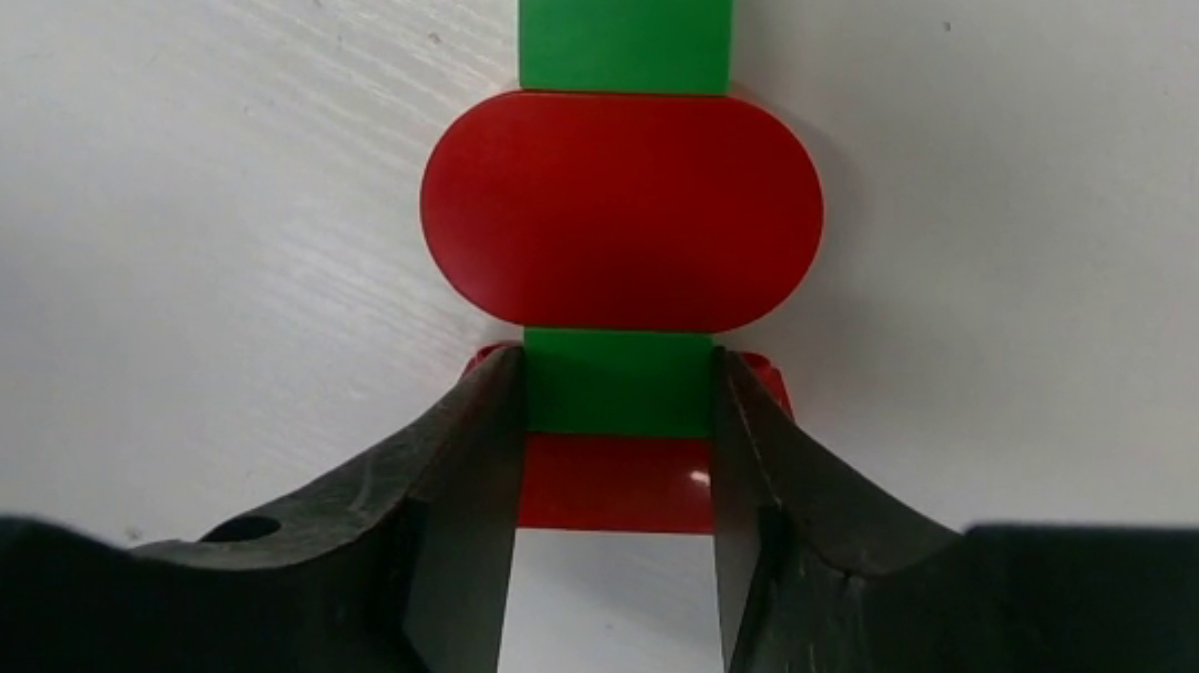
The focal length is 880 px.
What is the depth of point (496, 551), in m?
0.12
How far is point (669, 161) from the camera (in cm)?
13.2
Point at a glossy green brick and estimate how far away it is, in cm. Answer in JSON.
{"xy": [602, 23], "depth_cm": 12.8}
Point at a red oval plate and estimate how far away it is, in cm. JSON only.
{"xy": [578, 209], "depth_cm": 13.5}
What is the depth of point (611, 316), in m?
0.14
